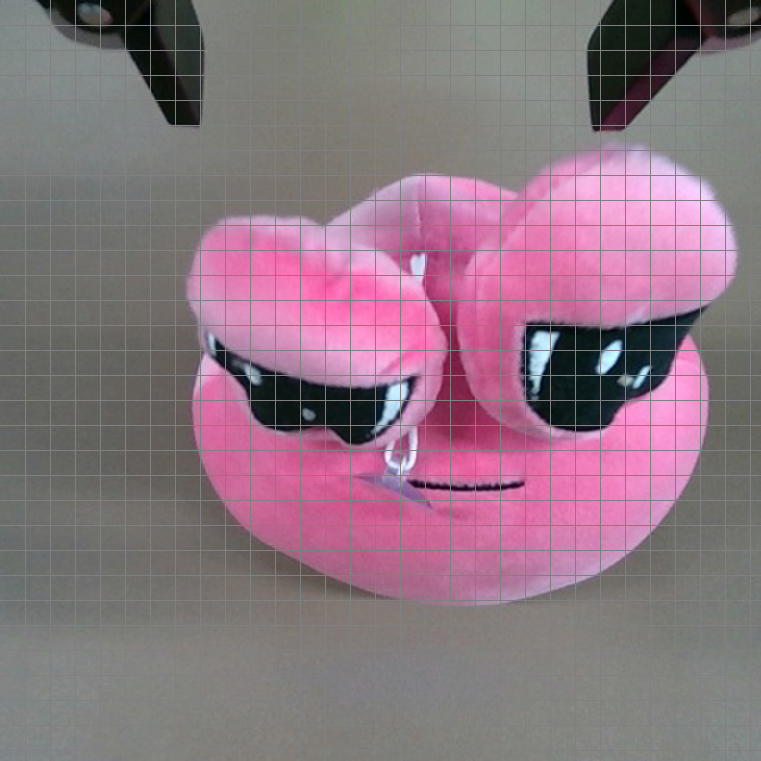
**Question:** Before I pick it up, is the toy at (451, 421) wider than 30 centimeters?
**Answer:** no

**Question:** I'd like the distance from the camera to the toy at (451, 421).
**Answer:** 16.8 centimeters

